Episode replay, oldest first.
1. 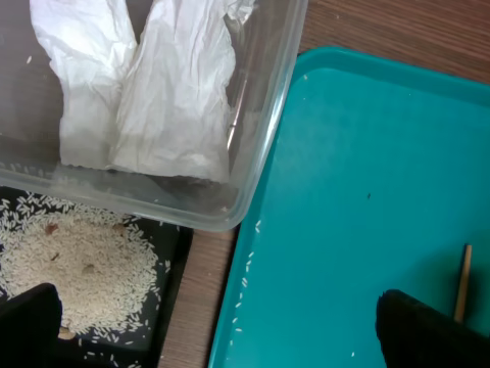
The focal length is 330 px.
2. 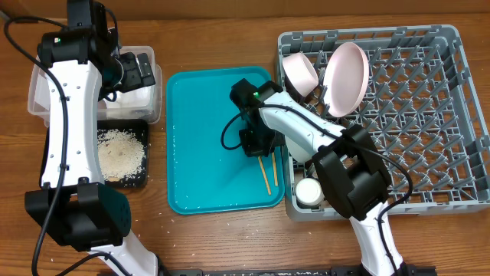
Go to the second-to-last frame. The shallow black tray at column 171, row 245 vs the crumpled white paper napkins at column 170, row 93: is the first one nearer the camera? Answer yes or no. no
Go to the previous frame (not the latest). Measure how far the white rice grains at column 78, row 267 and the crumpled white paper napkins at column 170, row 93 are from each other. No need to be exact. I get 17 cm.
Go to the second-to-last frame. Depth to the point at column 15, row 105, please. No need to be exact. Somewhere near 26 cm.
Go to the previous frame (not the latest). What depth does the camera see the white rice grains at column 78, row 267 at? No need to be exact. Roughly 28 cm from the viewpoint.
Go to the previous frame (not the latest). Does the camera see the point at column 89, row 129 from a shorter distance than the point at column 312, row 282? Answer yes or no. yes
